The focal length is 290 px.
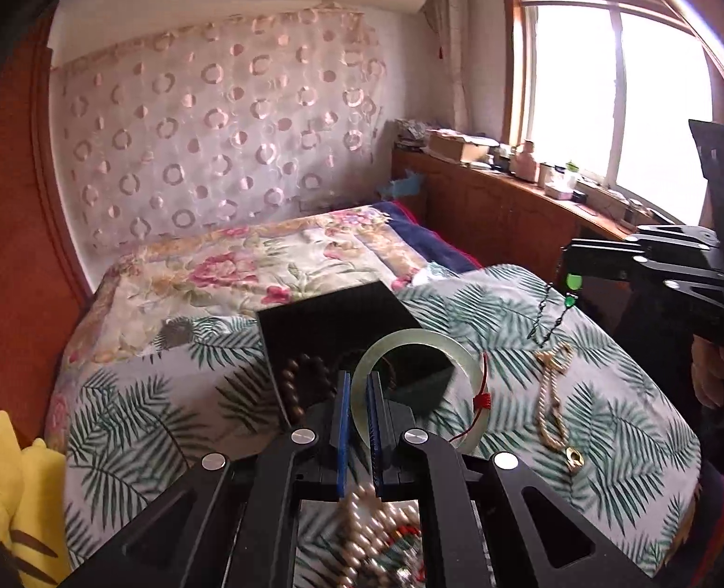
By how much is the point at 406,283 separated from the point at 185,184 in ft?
5.296

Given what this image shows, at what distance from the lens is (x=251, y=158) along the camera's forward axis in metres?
1.691

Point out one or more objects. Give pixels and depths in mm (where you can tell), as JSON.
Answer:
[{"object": "green-beaded chain", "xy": [570, 301]}, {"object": "jade bangle", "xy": [416, 388]}, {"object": "black box", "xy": [331, 317], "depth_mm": 281}]

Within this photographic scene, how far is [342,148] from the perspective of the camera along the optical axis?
1907 millimetres

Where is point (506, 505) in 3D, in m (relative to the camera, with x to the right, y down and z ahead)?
(0.034, 0.049, 0.048)

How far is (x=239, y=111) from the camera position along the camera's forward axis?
1.469 meters

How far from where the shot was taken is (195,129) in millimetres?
1394

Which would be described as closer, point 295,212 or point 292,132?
point 292,132

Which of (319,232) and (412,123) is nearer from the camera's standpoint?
(319,232)

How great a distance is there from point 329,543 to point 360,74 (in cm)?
229.1

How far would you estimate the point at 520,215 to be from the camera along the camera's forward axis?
1.286 meters

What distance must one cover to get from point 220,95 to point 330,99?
74.7 cm

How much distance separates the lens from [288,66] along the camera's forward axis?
4.662ft

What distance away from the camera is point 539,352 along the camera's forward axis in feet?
0.952

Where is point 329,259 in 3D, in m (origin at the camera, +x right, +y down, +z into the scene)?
(-0.117, -0.126, 1.049)

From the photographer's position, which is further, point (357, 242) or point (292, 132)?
point (292, 132)

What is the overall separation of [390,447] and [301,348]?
0.696 feet

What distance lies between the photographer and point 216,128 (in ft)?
4.790
